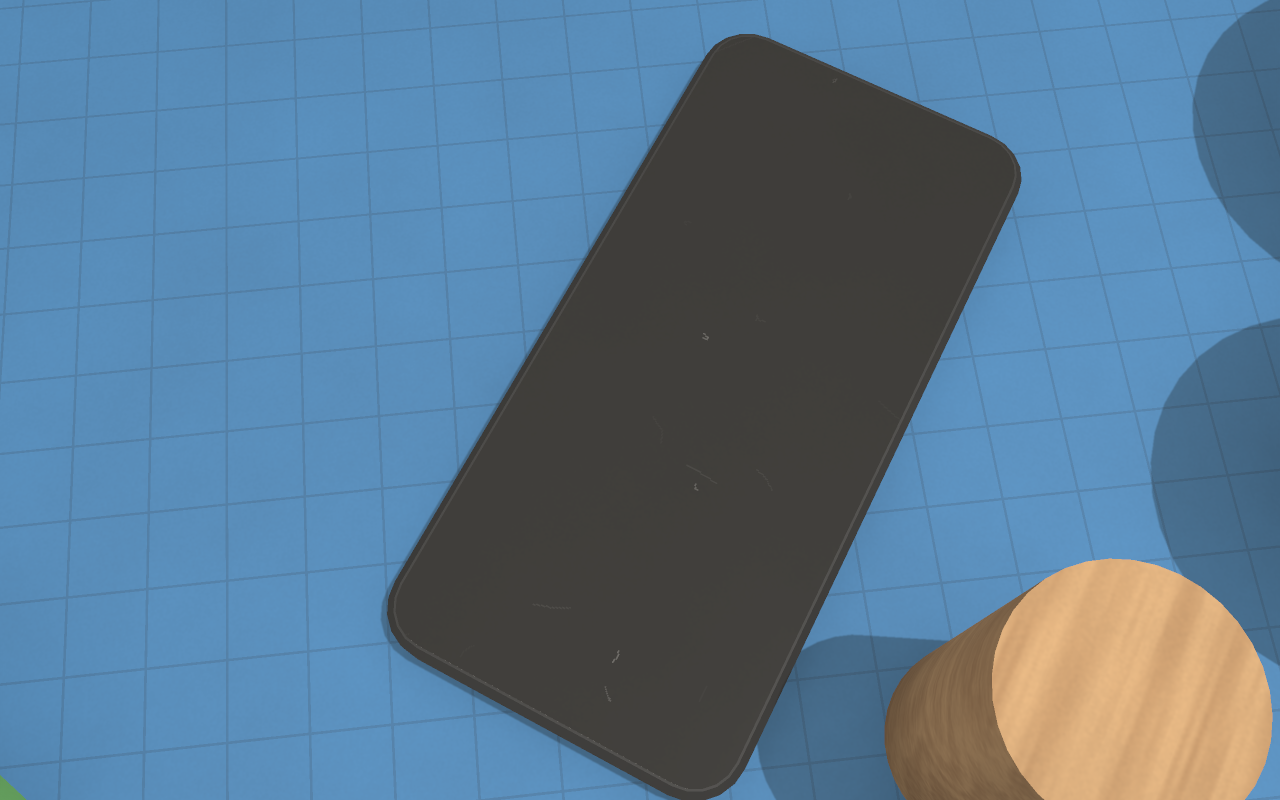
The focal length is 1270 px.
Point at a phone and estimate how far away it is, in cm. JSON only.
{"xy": [708, 416], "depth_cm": 26.1}
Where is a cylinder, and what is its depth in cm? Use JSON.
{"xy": [1087, 697], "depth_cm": 17.4}
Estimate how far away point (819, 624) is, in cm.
25.5
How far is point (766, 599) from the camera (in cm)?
24.8
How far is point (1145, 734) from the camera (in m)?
0.172
